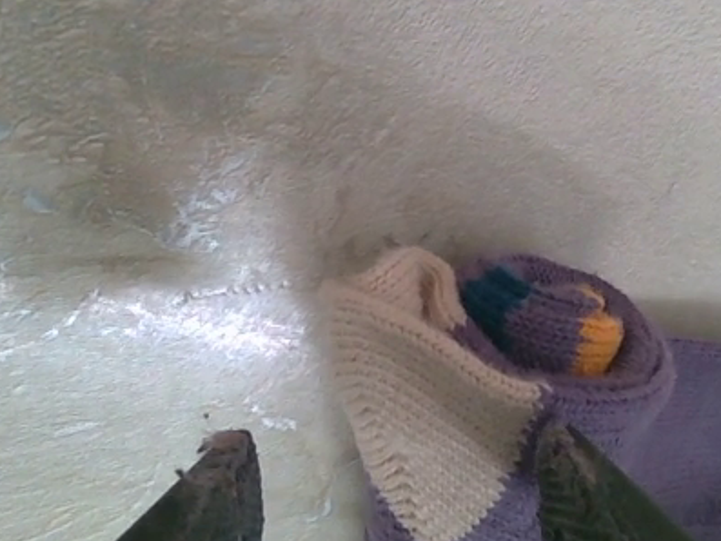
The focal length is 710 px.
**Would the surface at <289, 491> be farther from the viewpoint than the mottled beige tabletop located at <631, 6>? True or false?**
true

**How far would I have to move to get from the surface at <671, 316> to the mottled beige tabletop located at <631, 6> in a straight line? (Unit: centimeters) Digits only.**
7.5

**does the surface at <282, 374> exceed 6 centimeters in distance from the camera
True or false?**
true

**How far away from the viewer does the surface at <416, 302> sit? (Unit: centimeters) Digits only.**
11.5

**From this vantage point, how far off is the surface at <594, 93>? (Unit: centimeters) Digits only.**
13.1

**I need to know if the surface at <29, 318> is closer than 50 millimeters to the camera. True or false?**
false

